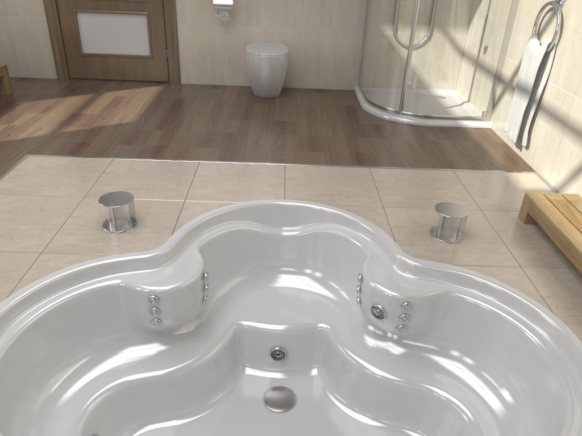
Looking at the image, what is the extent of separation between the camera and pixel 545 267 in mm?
2131

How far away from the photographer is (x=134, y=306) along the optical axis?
2.04m

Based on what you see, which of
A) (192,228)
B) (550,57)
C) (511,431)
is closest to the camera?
(511,431)

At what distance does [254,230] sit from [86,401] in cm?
105

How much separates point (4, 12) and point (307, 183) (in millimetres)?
3173

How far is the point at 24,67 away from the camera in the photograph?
435cm

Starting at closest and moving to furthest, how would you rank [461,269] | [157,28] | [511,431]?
1. [511,431]
2. [461,269]
3. [157,28]

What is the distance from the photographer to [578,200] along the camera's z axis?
239cm

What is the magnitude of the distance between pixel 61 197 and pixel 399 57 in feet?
7.99

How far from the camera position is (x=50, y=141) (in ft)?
10.3

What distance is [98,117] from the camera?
357cm

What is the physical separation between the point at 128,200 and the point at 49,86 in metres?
2.57

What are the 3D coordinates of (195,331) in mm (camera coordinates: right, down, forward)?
(-427, 505, 2245)

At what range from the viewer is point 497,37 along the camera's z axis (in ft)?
11.2

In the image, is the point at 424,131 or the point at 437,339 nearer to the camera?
the point at 437,339

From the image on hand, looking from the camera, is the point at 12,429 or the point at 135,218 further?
the point at 135,218

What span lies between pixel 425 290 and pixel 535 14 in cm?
210

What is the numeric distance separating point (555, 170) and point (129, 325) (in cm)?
238

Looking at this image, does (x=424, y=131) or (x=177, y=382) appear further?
(x=424, y=131)

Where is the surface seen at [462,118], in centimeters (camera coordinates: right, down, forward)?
(126, -73, 369)

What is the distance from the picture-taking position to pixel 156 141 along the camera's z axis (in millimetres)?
3205

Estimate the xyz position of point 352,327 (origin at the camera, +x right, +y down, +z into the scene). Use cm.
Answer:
(28, 51, 233)

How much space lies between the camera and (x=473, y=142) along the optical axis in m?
3.42
